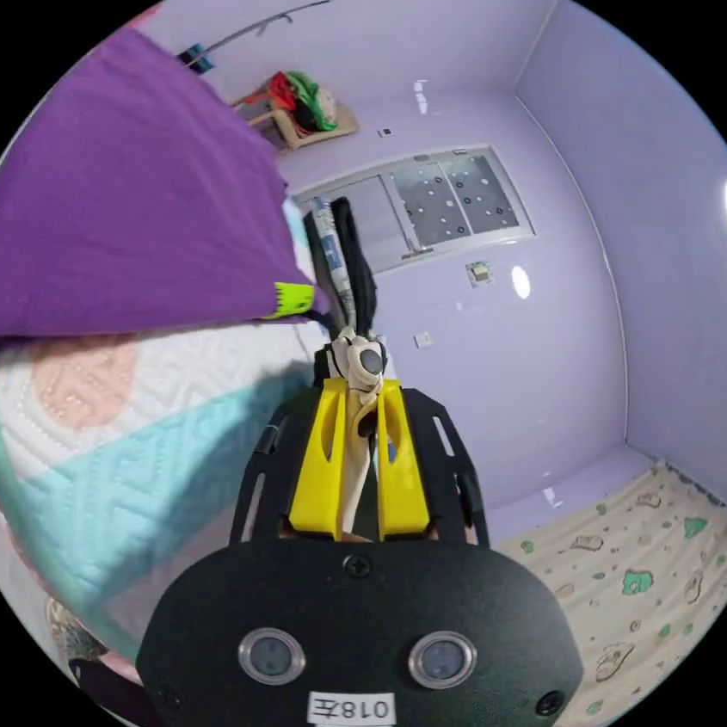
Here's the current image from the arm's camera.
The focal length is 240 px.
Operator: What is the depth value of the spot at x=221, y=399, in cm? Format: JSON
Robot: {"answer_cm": 15.8}
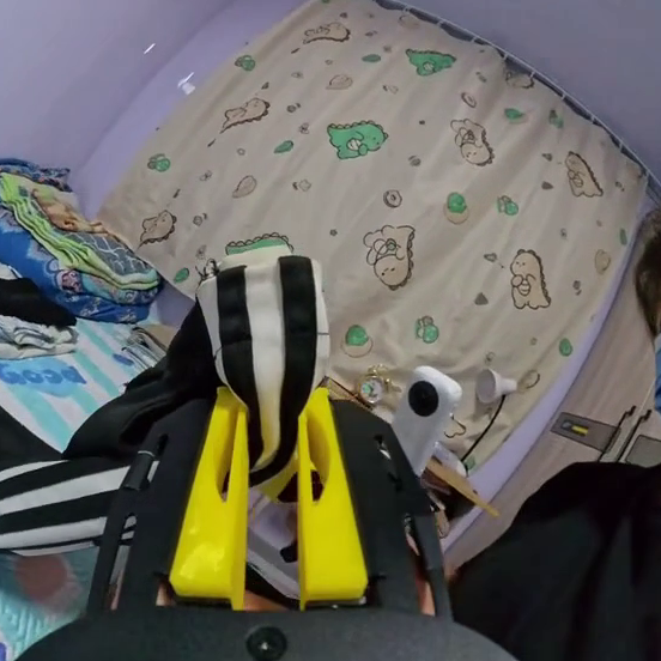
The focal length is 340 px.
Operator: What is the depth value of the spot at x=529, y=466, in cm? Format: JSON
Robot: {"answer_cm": 148.2}
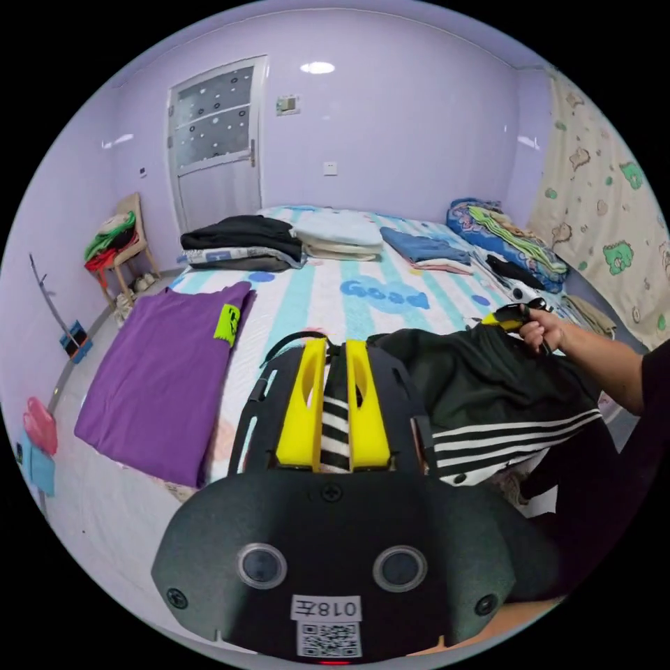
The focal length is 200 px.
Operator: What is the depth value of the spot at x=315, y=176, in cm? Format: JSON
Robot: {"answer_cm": 131.9}
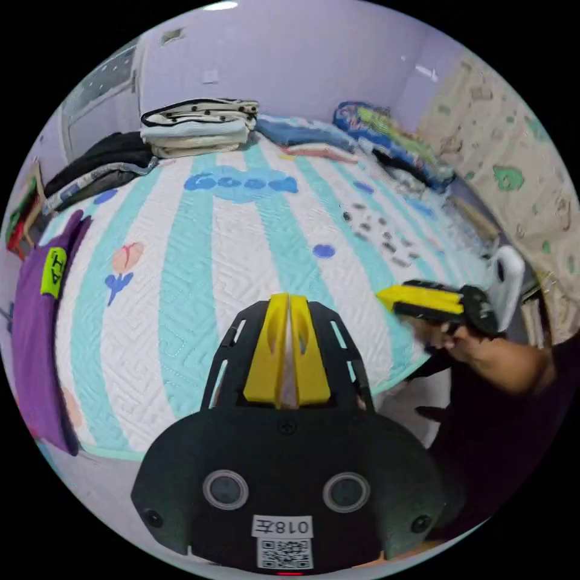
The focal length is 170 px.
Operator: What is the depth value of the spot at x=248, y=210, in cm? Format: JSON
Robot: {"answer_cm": 28.9}
